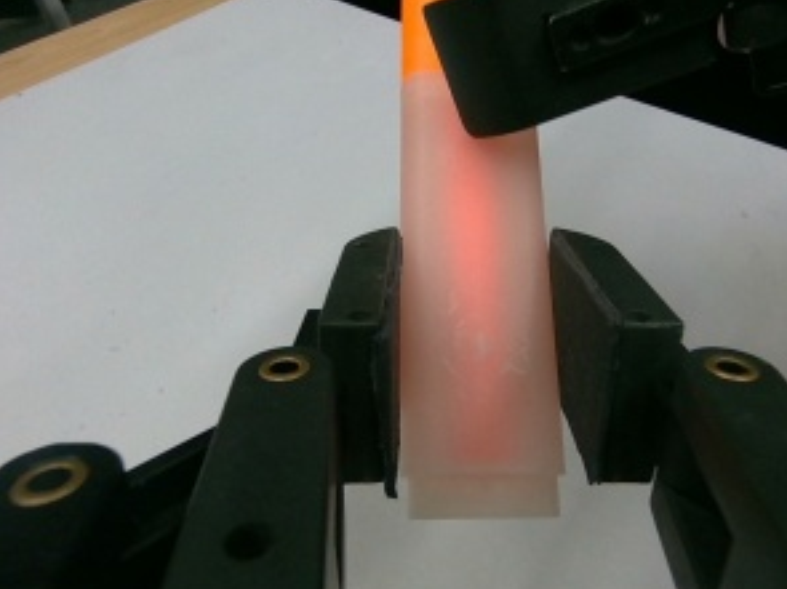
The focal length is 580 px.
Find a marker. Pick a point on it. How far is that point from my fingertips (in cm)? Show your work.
Where the fingertips would meet: pixel (486, 317), depth ≈ 11.2 cm
Marker: pixel (478, 401), depth ≈ 9.3 cm
Forward = object depth - fingertip depth = 9.3 - 11.2 = -1.9 cm
Right of the fingertips ≈ -0.3 cm
Down from the fingertips ≈ 1.3 cm
Distance = √(forward² + right² + down²) = √((-1.9)² + (-0.3)² + 1.3²) = 2.3 cm
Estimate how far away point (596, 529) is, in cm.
16.9
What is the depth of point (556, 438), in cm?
9.3
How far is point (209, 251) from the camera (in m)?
0.243
